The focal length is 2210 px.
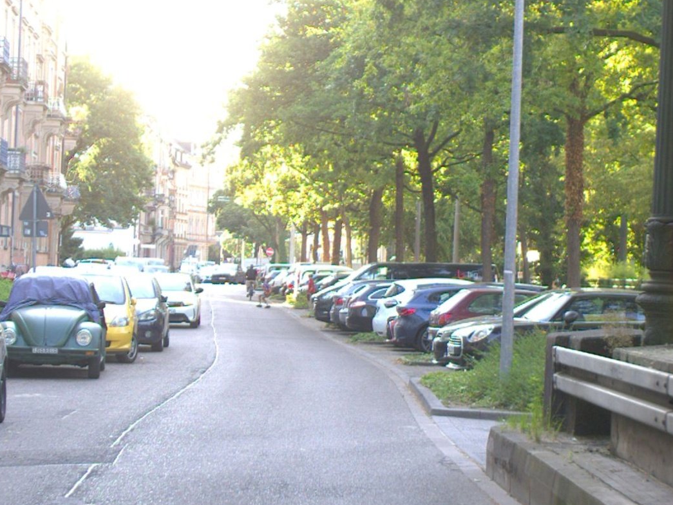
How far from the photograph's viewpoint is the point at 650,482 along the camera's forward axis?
12.6 metres

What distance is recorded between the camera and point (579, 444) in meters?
15.3

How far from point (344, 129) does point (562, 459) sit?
5373cm

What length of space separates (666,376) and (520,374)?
1299 centimetres

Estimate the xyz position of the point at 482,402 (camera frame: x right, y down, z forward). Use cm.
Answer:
(171, 175, 2588)

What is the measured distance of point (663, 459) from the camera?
12655 millimetres

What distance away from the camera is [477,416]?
2325cm

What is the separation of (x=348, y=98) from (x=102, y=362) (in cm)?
3068

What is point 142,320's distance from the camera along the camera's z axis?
36.0 metres

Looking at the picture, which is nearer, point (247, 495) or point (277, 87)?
point (247, 495)

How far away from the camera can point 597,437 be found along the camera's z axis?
1534 centimetres

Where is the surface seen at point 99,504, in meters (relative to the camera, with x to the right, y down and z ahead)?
(-1.57, 1.66, 14.56)

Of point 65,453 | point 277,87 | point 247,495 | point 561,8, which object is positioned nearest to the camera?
point 247,495

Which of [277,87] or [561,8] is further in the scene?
[277,87]

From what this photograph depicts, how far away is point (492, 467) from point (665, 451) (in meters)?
5.32

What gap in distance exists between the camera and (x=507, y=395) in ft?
82.4

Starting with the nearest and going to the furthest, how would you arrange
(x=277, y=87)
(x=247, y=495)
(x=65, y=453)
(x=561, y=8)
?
(x=247, y=495)
(x=65, y=453)
(x=561, y=8)
(x=277, y=87)

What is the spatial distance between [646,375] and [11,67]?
68.0 meters

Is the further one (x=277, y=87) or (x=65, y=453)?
(x=277, y=87)

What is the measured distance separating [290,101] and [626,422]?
1918 inches

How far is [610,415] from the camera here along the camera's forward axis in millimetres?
15389

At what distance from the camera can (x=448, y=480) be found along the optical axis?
653 inches

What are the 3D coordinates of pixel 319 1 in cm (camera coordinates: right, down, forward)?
(-48, -695, 6171)
